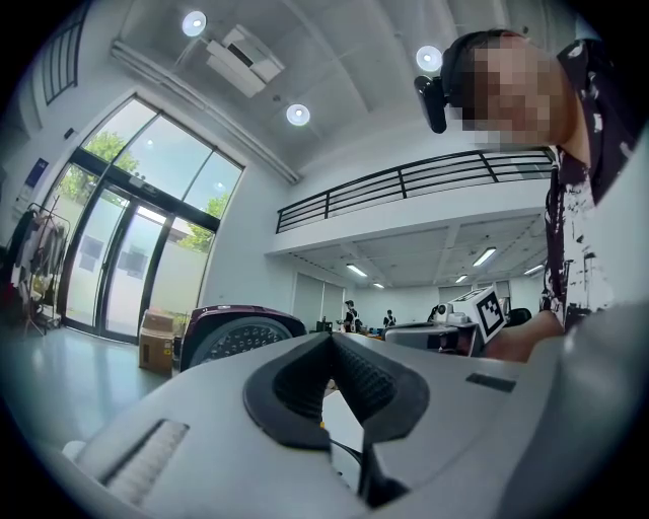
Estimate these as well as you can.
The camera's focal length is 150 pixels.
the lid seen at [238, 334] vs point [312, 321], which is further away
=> I think point [312, 321].
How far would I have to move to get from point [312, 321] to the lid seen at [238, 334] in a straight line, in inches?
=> I get 198.9 in.
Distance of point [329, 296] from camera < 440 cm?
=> No
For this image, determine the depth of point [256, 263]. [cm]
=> Approximately 340.3 cm.
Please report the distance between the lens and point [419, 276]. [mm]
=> Approximately 4998 mm.
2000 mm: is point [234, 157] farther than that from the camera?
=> Yes
